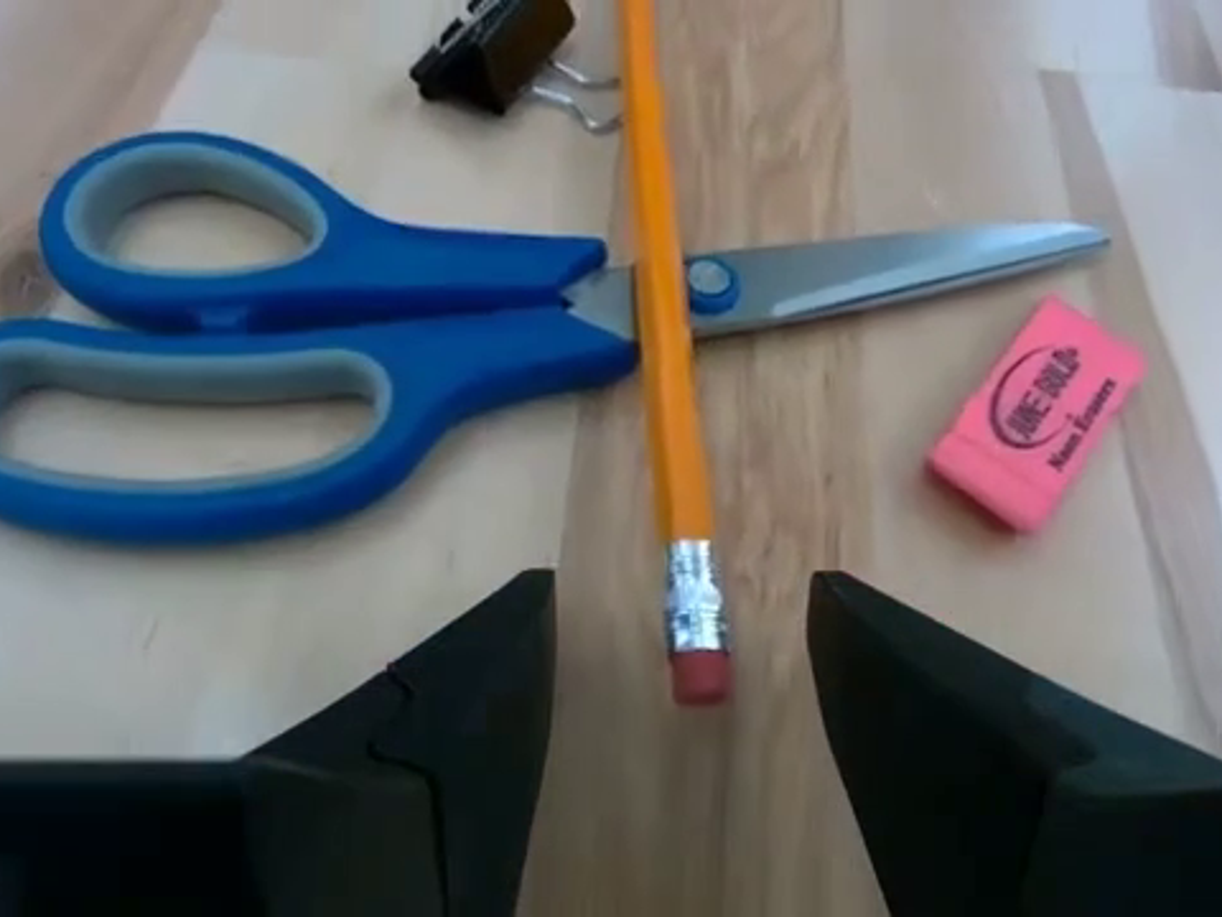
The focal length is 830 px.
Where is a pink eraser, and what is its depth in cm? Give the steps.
Pixel: (1011, 449)
Endpoints: (988, 376), (1091, 450)
Size in the image = √((1091 - 988)² + (450 - 376)²) = 127 px
Physical size ≈ 1.9 cm
Distance from the camera = focal length · physical size / size in the image = 830 · 1.9 / 127 = 12.4 cm
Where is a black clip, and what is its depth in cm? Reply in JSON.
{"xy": [482, 67], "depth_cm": 15.2}
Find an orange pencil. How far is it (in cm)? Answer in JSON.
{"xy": [696, 615], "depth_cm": 9.9}
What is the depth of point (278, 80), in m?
0.159
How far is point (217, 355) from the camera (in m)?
0.121
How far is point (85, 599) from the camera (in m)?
0.109
